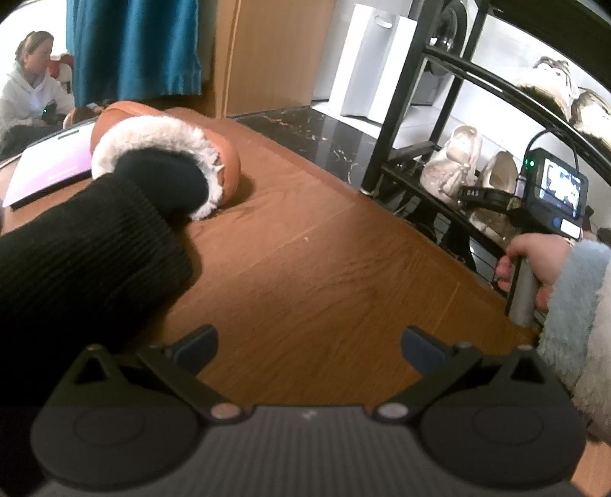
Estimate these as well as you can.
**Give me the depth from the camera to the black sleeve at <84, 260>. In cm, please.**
15.2

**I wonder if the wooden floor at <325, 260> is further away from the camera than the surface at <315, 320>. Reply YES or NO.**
YES

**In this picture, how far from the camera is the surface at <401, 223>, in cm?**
40.5

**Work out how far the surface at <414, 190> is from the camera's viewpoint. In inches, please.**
15.0

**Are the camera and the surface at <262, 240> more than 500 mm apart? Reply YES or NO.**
NO

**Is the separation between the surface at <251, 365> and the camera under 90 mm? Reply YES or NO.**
NO

